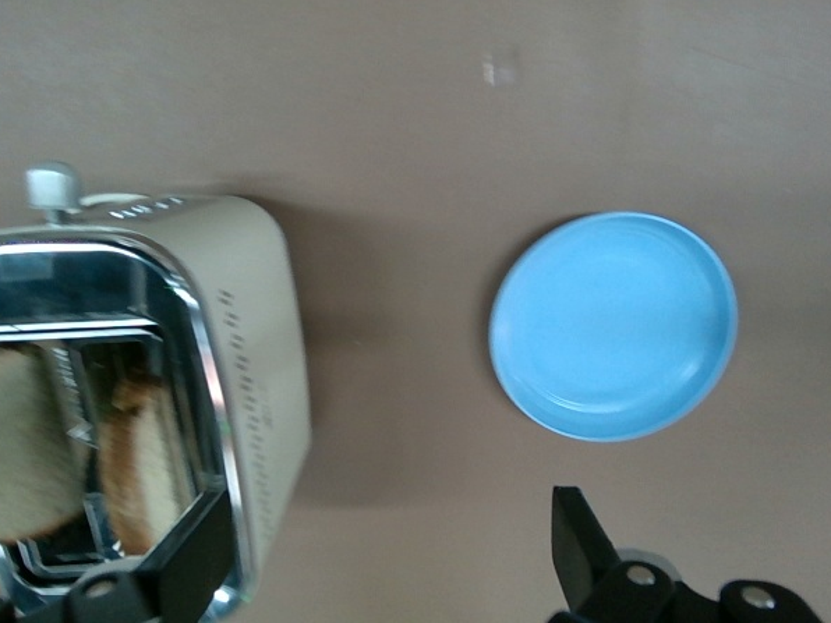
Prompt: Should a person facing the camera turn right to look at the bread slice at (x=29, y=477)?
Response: yes

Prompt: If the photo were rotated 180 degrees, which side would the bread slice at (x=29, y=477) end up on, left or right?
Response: right

